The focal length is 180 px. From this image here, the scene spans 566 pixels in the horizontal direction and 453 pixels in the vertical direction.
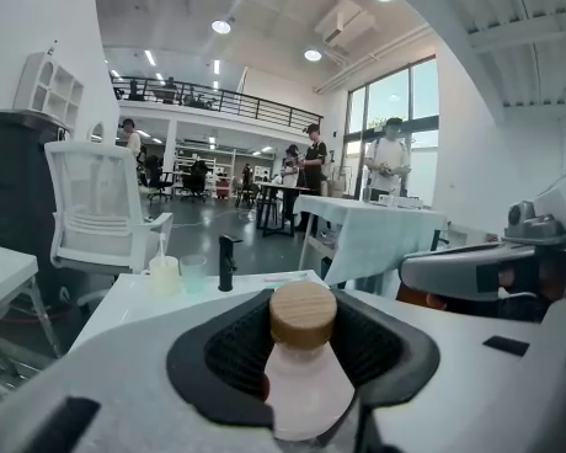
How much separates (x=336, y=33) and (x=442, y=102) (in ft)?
9.507

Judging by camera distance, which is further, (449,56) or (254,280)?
(449,56)

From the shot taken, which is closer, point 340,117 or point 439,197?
point 439,197

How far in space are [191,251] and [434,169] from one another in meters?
4.648

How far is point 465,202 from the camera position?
2364 millimetres

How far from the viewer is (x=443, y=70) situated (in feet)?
6.927

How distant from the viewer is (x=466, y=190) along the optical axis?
231.7 cm

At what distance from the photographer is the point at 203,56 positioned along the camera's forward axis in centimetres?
398.3

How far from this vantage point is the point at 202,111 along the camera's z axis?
179.91 inches

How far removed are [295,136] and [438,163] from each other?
4475 millimetres

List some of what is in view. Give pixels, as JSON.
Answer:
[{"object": "pale pink bottle", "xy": [308, 389]}]

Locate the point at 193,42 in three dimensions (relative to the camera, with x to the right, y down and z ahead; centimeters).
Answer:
(-274.4, -512.5, 354.0)

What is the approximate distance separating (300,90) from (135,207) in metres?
6.923

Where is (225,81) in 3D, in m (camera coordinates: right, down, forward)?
(-1.989, -4.645, 4.886)

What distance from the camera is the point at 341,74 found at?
4.418 meters

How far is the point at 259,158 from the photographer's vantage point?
603.3 cm

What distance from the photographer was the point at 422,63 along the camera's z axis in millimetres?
2695

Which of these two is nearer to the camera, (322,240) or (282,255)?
(322,240)
